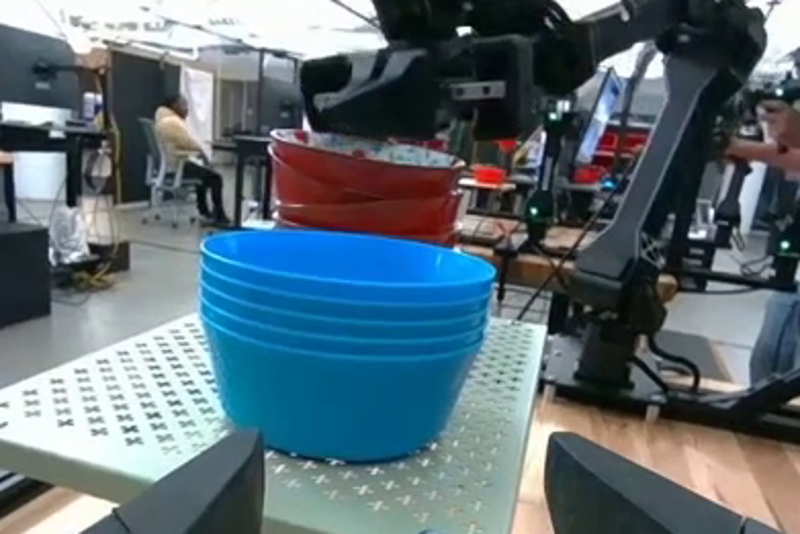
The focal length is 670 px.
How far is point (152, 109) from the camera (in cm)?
519.4
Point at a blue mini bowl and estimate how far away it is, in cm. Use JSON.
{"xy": [267, 316], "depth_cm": 22.5}
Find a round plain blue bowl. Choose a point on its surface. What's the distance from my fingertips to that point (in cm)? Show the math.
Where the fingertips would meet: pixel (418, 467), depth ≈ 11.0 cm
Round plain blue bowl: pixel (348, 408), depth ≈ 24.1 cm
Ahead = object depth - fingertip depth = 24.1 - 11.0 = 13.1 cm
Right of the fingertips ≈ -1.3 cm
Down from the fingertips ≈ 0.1 cm
Straight-line distance = √(ahead² + right² + down²) = √(13.1² + (-1.3)² + 0.1²) = 13.2 cm
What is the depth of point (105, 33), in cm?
481.9
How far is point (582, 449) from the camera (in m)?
0.10
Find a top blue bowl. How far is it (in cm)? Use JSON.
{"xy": [385, 260], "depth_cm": 31.0}
